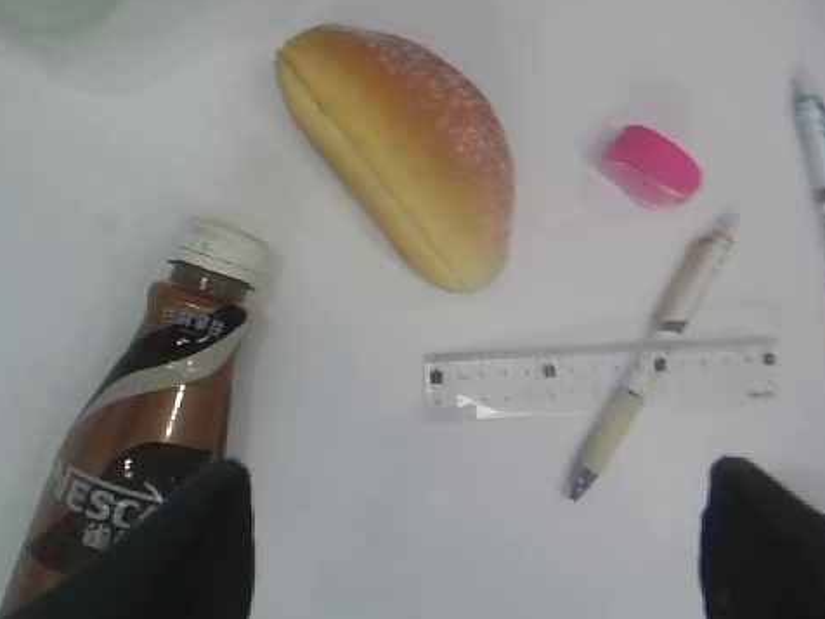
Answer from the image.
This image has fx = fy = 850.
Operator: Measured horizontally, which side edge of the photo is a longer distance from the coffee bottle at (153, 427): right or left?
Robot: Right
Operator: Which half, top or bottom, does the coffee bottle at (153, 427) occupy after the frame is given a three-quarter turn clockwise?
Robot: Bottom
